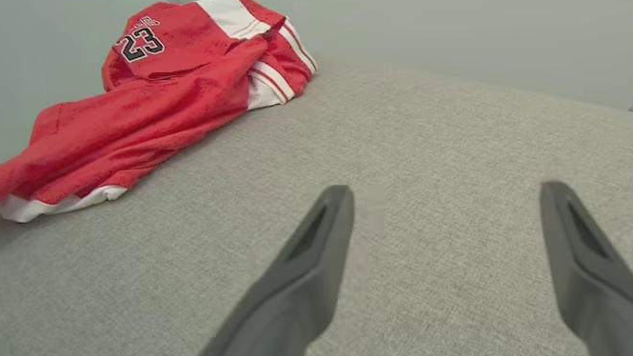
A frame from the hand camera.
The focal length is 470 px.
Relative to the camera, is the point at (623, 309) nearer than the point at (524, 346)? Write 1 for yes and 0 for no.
1

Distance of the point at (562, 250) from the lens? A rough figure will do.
82 mm

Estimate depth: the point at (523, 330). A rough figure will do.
212 mm

